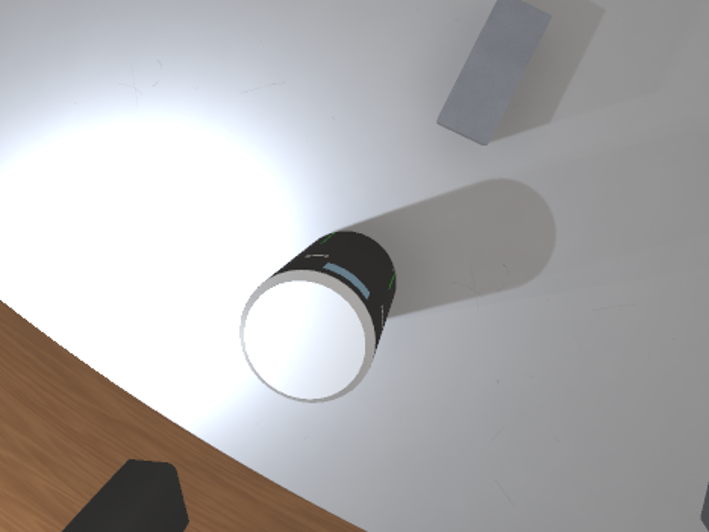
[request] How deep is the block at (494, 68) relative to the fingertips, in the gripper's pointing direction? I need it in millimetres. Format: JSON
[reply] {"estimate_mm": 216}
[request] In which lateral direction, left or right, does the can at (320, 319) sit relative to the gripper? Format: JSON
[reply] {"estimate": "left"}
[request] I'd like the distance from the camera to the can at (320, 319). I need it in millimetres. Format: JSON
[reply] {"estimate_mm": 251}
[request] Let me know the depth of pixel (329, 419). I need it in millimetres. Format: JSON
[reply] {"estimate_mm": 403}
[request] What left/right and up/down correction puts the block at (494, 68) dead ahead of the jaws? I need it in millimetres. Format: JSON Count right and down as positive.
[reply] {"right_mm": 28, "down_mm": -117}
